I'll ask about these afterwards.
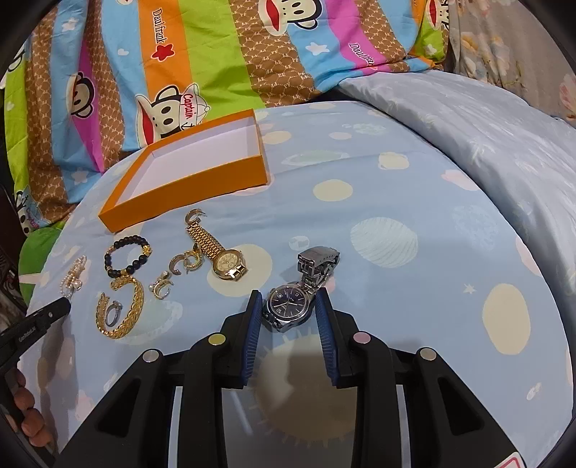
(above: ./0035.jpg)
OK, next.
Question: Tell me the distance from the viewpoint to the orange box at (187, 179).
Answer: about 19.3 cm

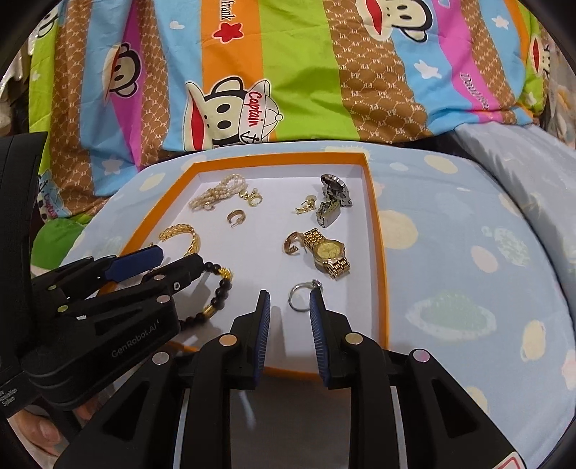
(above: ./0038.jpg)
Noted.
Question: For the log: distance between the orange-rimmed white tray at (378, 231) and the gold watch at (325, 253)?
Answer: about 3.9 cm

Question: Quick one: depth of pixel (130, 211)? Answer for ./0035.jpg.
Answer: about 20.0 cm

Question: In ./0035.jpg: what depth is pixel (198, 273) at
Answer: about 15.5 cm

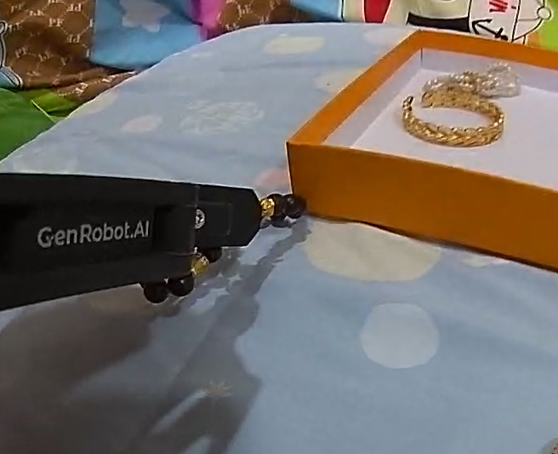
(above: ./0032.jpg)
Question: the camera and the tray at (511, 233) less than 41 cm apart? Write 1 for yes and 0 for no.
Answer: 1

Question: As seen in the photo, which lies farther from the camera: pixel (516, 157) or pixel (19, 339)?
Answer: pixel (516, 157)

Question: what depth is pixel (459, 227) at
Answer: about 18.5 cm

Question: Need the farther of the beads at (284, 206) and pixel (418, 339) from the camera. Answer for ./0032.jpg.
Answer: the beads at (284, 206)

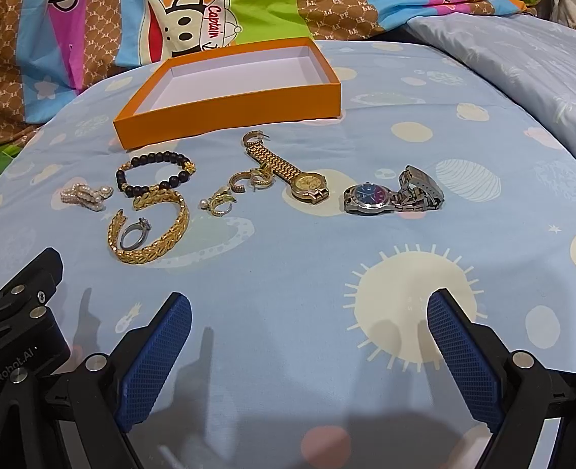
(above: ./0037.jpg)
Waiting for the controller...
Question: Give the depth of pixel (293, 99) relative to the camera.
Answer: about 24.5 cm

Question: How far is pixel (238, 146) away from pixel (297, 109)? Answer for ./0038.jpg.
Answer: about 14.1 cm

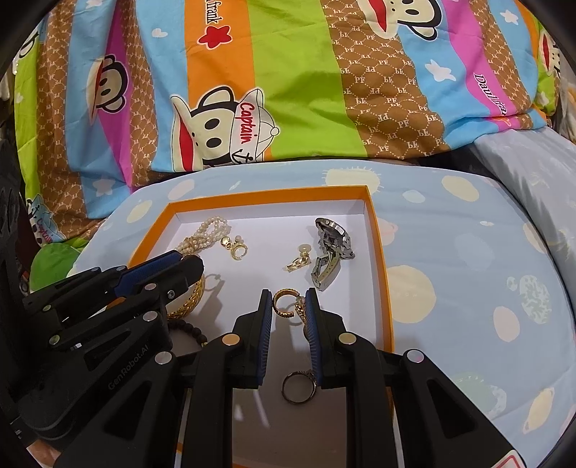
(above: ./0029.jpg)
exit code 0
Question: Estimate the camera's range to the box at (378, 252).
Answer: about 13.4 cm

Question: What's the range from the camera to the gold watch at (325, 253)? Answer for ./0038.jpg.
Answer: about 15.4 cm

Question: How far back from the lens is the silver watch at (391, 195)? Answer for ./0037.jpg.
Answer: about 18.1 cm

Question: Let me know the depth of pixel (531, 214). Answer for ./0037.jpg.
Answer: about 16.2 cm

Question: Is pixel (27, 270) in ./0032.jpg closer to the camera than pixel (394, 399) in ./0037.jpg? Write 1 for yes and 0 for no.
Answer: 1

